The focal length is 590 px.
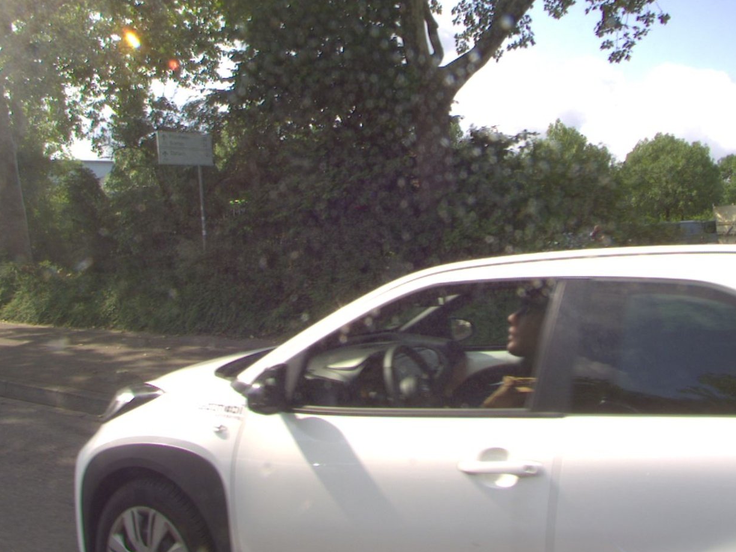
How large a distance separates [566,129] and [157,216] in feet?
127

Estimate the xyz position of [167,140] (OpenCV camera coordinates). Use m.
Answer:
(-3.26, -2.12, 9.47)

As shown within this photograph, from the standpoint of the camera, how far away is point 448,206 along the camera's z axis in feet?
28.4

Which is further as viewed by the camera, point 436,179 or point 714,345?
point 436,179

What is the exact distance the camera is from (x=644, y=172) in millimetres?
51441

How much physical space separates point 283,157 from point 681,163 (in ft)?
147

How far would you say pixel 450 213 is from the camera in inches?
327

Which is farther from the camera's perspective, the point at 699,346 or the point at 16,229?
the point at 16,229

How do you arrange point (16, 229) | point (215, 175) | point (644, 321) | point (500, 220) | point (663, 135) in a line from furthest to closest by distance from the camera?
point (663, 135) → point (16, 229) → point (215, 175) → point (500, 220) → point (644, 321)

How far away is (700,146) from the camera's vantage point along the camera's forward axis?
155ft

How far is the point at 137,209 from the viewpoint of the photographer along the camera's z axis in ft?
39.2

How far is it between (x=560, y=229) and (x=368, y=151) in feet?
9.66

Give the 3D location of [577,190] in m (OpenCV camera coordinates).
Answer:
(2.52, -0.99, 7.13)

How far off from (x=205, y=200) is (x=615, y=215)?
333 inches

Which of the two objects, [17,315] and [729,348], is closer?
[729,348]

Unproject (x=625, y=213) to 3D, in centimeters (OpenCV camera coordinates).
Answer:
(327, -77, 756)

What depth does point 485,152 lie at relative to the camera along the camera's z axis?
31.1 feet

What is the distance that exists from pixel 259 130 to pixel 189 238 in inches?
101

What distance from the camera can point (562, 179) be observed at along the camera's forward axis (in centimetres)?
733

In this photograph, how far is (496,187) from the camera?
26.6ft

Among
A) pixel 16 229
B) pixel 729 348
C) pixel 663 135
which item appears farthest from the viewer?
pixel 663 135

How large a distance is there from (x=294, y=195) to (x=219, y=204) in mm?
3722

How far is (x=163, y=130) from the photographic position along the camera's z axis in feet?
36.9
